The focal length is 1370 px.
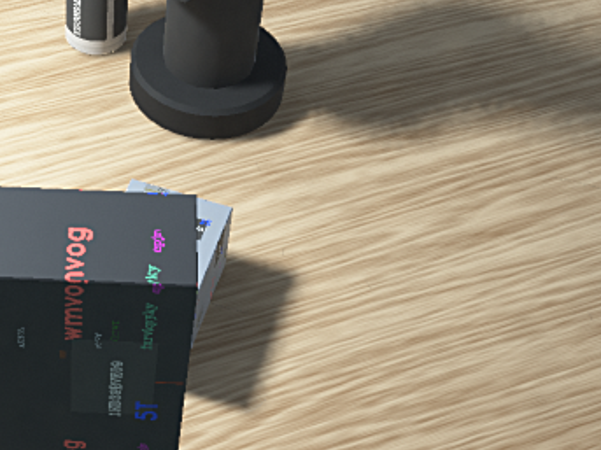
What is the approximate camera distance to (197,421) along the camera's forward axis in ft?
3.09

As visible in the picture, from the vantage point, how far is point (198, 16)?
1.05m

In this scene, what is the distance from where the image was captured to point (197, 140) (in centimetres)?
111.8

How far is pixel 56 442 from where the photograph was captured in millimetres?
746

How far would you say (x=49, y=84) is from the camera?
114.0cm

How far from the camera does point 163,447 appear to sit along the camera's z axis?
29.70 inches

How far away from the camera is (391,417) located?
3.175 feet

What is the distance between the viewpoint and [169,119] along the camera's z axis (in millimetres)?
1107

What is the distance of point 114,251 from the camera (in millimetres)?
655
